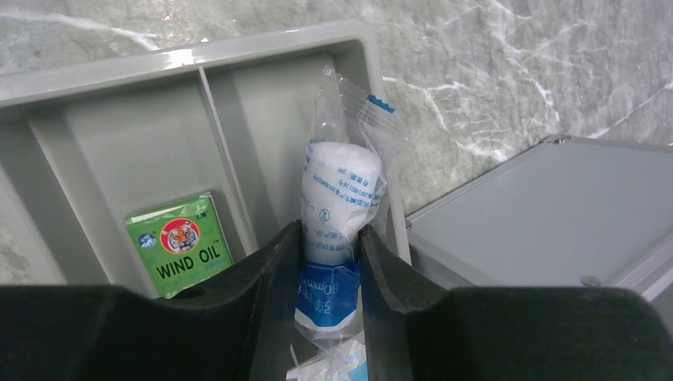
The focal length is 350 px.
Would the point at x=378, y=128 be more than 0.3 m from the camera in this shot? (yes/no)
no
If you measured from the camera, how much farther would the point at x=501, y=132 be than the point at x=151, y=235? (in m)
0.095 m
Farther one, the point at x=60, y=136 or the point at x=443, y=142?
the point at x=443, y=142
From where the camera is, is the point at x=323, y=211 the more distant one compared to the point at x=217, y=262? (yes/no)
no
